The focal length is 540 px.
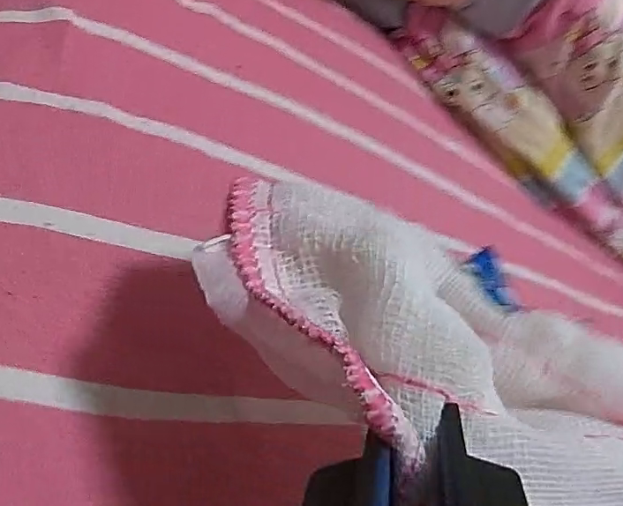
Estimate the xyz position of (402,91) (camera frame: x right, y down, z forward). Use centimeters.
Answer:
(8.3, -15.6, 50.1)

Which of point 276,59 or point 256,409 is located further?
point 276,59

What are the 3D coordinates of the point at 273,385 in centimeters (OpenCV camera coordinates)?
(-1.7, 5.6, 22.8)

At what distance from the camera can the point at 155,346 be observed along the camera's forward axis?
20.1cm

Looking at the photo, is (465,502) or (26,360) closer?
(465,502)

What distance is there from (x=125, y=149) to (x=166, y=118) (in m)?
0.037

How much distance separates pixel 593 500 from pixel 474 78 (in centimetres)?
47.5

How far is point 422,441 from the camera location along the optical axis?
0.359 ft

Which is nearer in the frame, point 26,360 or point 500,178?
point 26,360

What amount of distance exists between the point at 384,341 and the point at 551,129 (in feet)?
1.743

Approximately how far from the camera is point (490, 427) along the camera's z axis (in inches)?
4.80

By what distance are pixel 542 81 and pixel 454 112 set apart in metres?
0.110

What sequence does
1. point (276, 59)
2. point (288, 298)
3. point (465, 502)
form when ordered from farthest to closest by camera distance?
point (276, 59) > point (288, 298) > point (465, 502)

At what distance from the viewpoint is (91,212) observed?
0.699ft

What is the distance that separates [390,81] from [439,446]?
1.442 feet

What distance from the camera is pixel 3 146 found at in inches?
7.97

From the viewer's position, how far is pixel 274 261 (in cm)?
13.5

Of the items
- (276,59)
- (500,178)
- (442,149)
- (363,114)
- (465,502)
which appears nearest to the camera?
(465,502)

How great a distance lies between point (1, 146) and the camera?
0.662 ft

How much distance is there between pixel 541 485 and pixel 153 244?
0.174 meters

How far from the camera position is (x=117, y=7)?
0.290 m

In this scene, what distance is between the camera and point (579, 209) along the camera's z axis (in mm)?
634

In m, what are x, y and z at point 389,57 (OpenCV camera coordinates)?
(0.073, -0.199, 0.524)
